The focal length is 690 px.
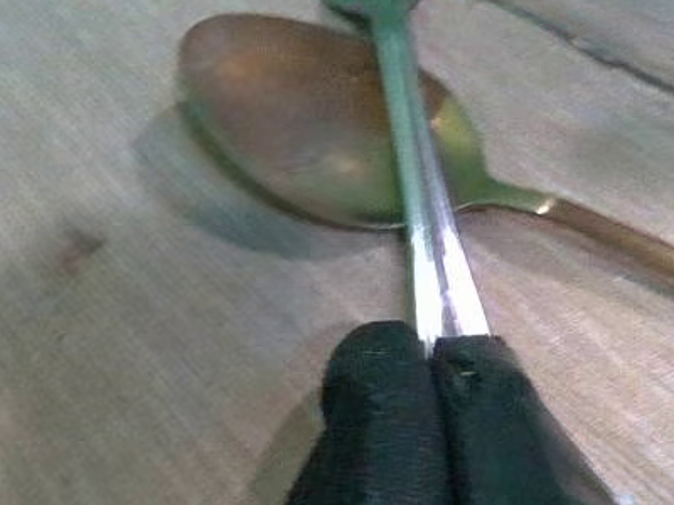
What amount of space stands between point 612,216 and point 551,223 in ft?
0.039

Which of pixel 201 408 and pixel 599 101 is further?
pixel 599 101

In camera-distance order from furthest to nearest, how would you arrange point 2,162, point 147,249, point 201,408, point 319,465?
point 2,162 > point 147,249 > point 201,408 > point 319,465

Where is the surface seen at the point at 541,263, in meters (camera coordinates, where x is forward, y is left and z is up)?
(0.125, -0.038, -0.002)

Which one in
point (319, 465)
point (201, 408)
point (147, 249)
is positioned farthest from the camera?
point (147, 249)

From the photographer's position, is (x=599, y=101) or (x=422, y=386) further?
(x=599, y=101)

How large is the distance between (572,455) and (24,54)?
171 millimetres

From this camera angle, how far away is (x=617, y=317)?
0.117 m

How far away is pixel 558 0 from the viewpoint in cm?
16.6

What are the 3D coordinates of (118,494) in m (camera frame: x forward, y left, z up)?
(0.114, 0.036, -0.041)

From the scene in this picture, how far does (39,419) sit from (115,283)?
0.096ft

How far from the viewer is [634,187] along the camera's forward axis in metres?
0.132

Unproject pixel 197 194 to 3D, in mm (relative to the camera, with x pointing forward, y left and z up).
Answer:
(145, 29, 12)

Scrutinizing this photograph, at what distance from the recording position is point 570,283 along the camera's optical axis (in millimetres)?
122

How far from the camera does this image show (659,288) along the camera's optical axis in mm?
119

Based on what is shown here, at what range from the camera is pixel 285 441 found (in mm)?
113

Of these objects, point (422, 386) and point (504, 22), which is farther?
point (504, 22)

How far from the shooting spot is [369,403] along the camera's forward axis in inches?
2.93

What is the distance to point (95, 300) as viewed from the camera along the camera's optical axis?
0.136 meters

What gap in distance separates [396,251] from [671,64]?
0.252 feet

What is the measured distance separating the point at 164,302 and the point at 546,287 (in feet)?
0.235

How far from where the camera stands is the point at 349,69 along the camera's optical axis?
0.143 meters
